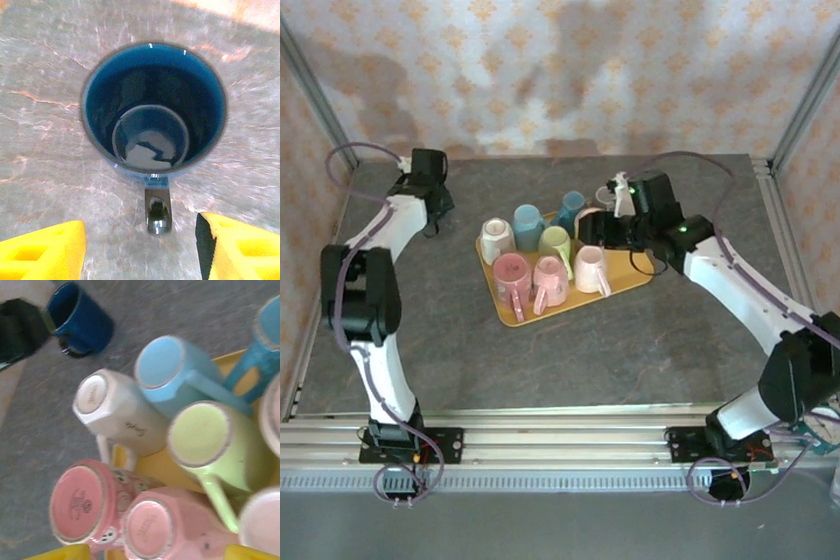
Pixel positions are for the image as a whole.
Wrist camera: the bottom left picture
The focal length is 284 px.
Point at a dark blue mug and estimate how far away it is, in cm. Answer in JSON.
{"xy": [78, 316], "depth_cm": 43.0}
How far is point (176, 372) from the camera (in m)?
0.26
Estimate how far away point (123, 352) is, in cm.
46.7
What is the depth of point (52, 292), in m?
0.70
